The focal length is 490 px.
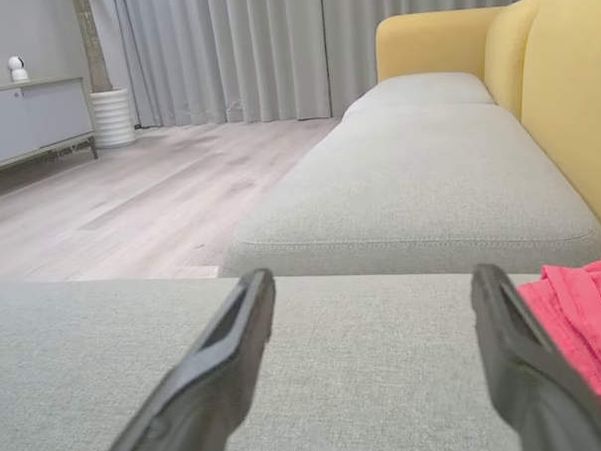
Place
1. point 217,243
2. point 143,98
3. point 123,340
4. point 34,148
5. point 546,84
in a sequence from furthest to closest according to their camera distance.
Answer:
point 143,98, point 34,148, point 217,243, point 546,84, point 123,340

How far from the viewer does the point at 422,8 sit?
3.543 m

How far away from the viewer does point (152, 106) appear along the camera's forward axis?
171.73 inches

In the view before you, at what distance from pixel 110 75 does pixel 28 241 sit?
7.921 feet

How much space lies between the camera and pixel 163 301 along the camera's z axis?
0.477m

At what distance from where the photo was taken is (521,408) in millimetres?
78

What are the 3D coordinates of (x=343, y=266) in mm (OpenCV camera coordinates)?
(59, 56, 665)

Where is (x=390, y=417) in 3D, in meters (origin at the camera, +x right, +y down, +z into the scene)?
(0.053, 0.113, 0.279)

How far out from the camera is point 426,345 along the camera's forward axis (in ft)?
1.118

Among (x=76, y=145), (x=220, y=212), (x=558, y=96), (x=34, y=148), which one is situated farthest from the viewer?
(x=76, y=145)

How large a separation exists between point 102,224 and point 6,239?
0.350m

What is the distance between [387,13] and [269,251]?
11.152 ft

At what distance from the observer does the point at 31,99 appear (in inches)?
109.87

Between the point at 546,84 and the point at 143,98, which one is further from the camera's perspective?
the point at 143,98

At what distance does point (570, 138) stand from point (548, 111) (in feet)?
0.749

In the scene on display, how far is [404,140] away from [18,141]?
237.0 cm

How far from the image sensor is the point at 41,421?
328 mm

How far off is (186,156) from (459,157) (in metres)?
2.423

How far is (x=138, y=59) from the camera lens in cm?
423.3

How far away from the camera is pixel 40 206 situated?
2.366 m

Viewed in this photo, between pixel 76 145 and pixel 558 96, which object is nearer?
pixel 558 96

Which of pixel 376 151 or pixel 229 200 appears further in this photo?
pixel 229 200

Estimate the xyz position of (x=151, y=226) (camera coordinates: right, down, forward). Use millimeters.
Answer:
(-546, 7, 1899)
